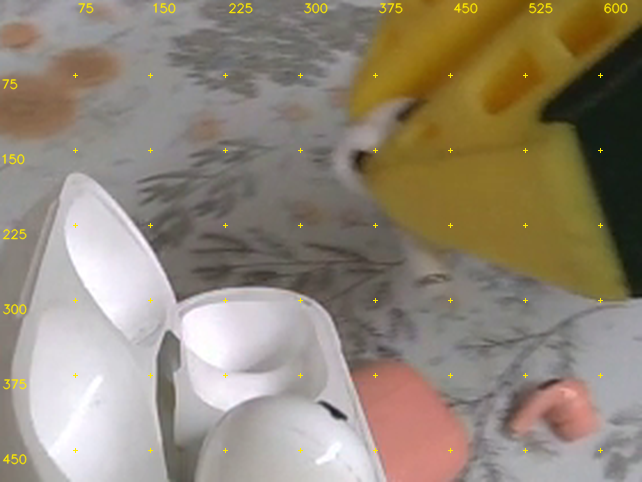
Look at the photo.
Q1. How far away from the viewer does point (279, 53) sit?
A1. I'd estimate 44.7 cm.

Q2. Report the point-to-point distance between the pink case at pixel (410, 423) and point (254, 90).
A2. It's about 20.3 cm.

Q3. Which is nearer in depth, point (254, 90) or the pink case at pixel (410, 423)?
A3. The pink case at pixel (410, 423) is closest.

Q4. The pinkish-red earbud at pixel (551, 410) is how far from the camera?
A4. I'd estimate 30.4 cm.

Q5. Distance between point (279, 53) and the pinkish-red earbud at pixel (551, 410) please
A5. Approximately 23.0 cm.

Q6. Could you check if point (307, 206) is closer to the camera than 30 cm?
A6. No

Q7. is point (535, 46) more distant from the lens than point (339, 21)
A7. No

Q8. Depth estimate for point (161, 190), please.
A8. Its depth is about 35.3 cm.

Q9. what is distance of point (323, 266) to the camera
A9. Maybe 34.0 cm.

